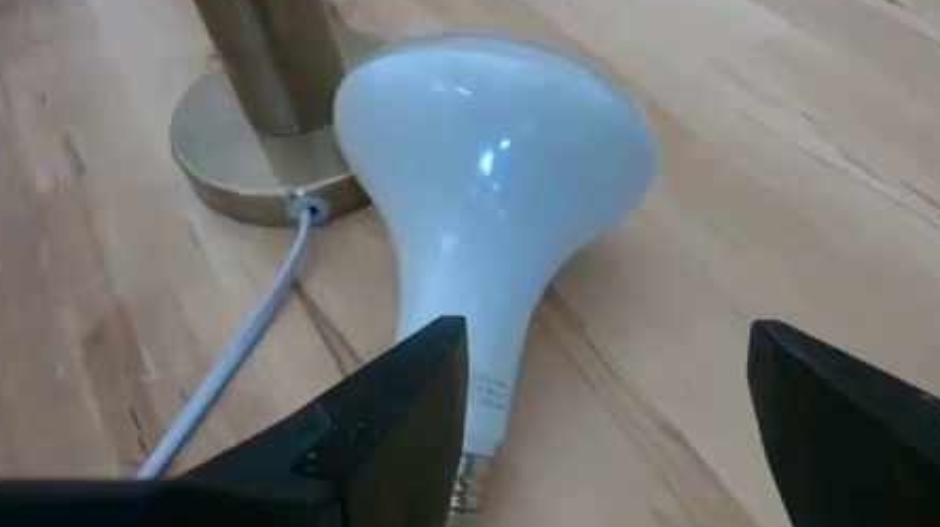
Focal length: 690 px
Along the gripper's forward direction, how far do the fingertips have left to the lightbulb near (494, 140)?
~54 mm
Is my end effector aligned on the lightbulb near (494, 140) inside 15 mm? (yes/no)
no
